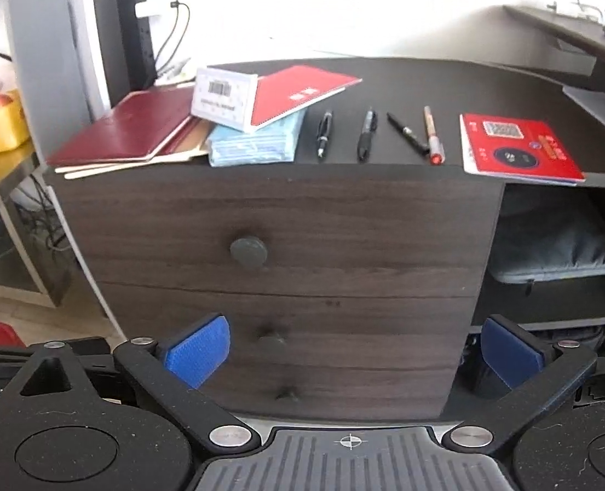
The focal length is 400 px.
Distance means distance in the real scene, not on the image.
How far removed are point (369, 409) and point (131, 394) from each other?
70.3 centimetres

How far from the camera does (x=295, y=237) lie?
468 mm

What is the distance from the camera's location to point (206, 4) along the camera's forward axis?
71.5cm

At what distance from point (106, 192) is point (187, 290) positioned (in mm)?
178

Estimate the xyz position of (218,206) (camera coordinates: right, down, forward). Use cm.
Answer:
(-9.6, -4.3, 45.6)

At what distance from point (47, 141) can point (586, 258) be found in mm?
1052

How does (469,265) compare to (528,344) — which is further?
(469,265)

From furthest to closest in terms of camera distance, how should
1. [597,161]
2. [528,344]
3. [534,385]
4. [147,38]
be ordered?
[147,38] > [597,161] > [528,344] > [534,385]

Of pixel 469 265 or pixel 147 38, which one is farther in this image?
pixel 147 38

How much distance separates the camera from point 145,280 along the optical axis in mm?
560

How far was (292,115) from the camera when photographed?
420mm

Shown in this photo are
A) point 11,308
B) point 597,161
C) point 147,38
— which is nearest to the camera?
point 597,161

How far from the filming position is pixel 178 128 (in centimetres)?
42.9

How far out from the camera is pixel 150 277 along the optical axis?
0.555 m

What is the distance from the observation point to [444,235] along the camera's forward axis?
0.438 metres

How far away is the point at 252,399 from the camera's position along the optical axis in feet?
2.441

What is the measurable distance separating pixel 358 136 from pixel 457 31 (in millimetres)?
451

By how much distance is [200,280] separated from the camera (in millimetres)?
540

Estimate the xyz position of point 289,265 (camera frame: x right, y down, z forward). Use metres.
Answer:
(-0.016, 0.025, 0.499)

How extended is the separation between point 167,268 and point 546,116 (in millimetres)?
567

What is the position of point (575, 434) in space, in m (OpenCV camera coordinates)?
(0.043, 0.032, 0.050)

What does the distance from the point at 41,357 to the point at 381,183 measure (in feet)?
1.207

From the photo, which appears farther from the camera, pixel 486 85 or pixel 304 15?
pixel 304 15
